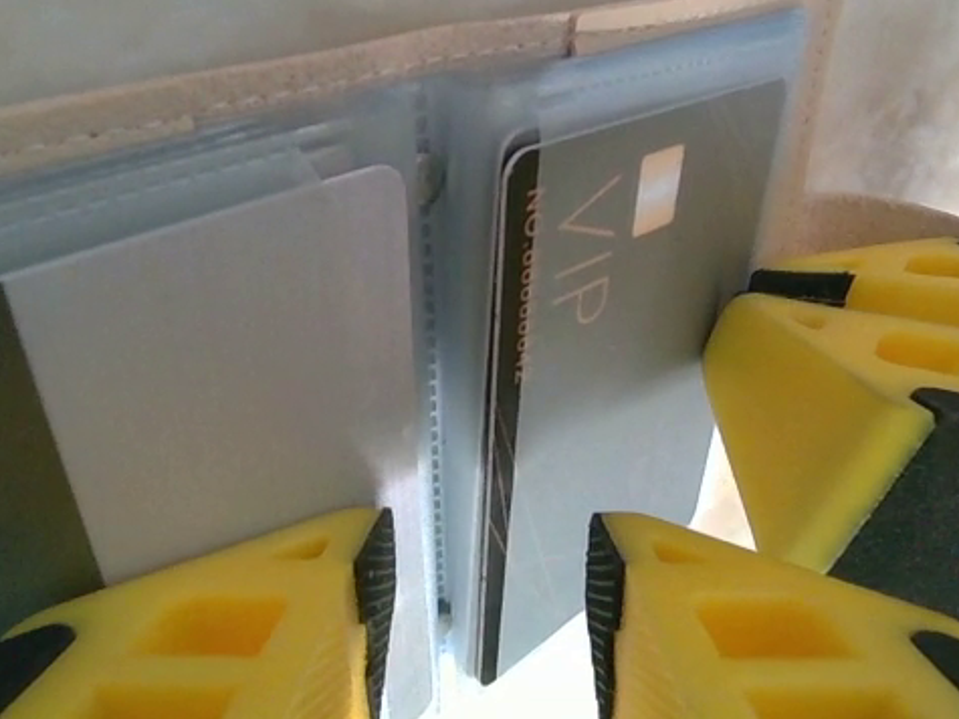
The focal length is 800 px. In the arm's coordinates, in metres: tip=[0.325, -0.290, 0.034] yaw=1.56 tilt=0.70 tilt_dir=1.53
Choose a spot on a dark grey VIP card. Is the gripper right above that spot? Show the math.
Dark grey VIP card: pixel (638, 291)
Spot straight below the gripper: (435, 496)
Offset right in the image ≈ 0.032 m
Offset up in the image ≈ 0.020 m
Image right, in the arm's axes = (cos(yaw), sin(yaw)) = (cos(1.56), sin(1.56)) = (0.011, 1.000)
Image up, in the arm's axes = (-sin(yaw), cos(yaw)) = (-1.000, 0.011)
Move = offset right × image right + offset up × image up = 0.032 × (0.011, 1.000) + 0.020 × (-1.000, 0.011) = (-0.020, 0.032) m
New position = tip + move = (0.325, -0.290) + (-0.020, 0.032) = (0.305, -0.258) m
Length of the move = √((-0.020)² + 0.032²) = 0.038 m
Lined up (within 0.02 m)? 0.038 ≥ 0.02, so no
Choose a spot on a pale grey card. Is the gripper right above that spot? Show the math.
Pale grey card: pixel (235, 352)
Spot straight below the gripper: (435, 496)
Offset right in the image ≈ -0.021 m
Offset up in the image ≈ 0.032 m
Image right, in the arm's axes = (cos(yaw), sin(yaw)) = (cos(1.56), sin(1.56)) = (0.011, 1.000)
Image up, in the arm's axes = (-sin(yaw), cos(yaw)) = (-1.000, 0.011)
Move = offset right × image right + offset up × image up = -0.021 × (0.011, 1.000) + 0.032 × (-1.000, 0.011) = (-0.032, -0.021) m
New position = tip + move = (0.325, -0.290) + (-0.032, -0.021) = (0.293, -0.311) m
Length of the move = √((-0.032)² + (-0.021)²) = 0.038 m
Lined up (within 0.02 m)? 0.038 ≥ 0.02, so no
